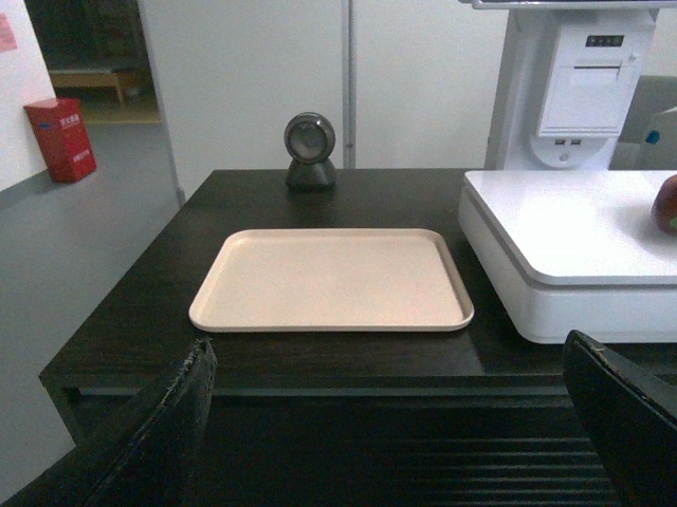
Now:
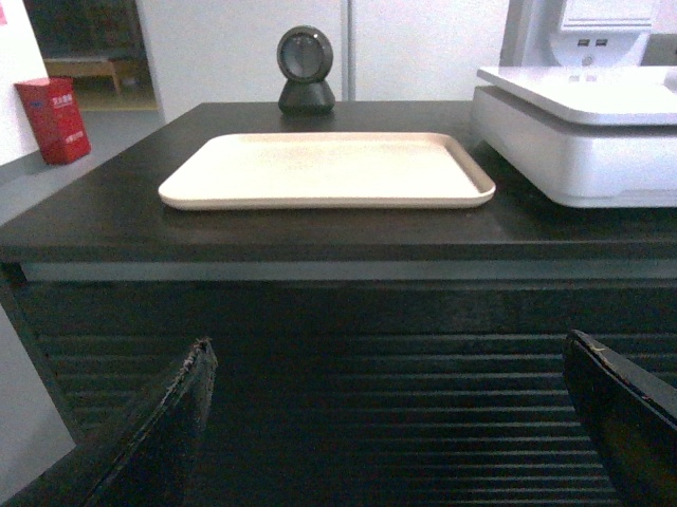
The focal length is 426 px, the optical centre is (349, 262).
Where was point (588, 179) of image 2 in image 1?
[546, 324]
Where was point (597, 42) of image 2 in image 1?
[572, 142]
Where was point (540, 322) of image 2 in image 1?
[507, 432]
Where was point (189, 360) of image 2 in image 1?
on the gripper
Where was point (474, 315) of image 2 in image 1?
[452, 427]
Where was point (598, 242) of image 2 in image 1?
[553, 376]
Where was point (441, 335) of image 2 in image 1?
[425, 441]
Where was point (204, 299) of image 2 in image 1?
[228, 414]
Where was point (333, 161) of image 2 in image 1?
[335, 263]
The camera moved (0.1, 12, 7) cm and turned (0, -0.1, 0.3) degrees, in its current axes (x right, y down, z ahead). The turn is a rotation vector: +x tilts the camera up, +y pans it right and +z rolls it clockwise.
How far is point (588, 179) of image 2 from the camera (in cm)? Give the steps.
Same point in image 1: (546, 324)
Lens distortion: small
With the camera's turn undone = (546, 324) rotated by (0, 0.1, -0.3) degrees = (547, 323)
Shift in y = 323 − 179 = 144 px
Pixels from centre = 323 − 262 = 61 px
Depth = (focal length × move down − pixels from centre × move ahead) / shift = (426 × 12 − 61 × 7) / 144 = (5112 − 427) / 144 = 4685 / 144 = 32.5 cm
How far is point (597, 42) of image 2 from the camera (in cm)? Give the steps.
Same point in image 1: (572, 142)
Lens distortion: small
With the camera's turn undone = (572, 142) rotated by (0, 0.1, -0.3) degrees = (572, 141)
Shift in y = 141 − 42 = 99 px
Pixels from centre = 141 − 262 = -121 px
Depth = (focal length × move down − pixels from centre × move ahead) / shift = (426 × 12 − (-121) × 7) / 99 = (5112 − (-847)) / 99 = 5959 / 99 = 60.2 cm
